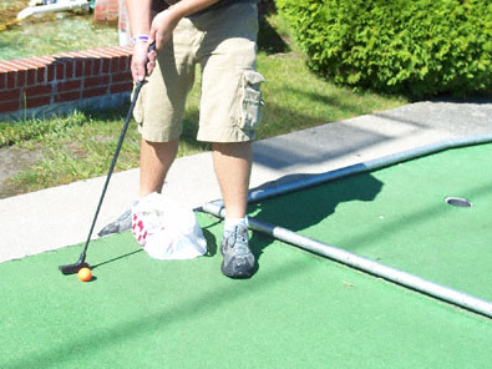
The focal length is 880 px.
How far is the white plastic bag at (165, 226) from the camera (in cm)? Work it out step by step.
Opposite edges: (131, 229), (202, 230)
Real size ≈ 28.0 cm
Size in the image = √((202 − 131)² + (230 − 229)²) = 71 px
Distance = focal length × real size / size in the image = 880 × 28.0 / 71 = 347.0 cm
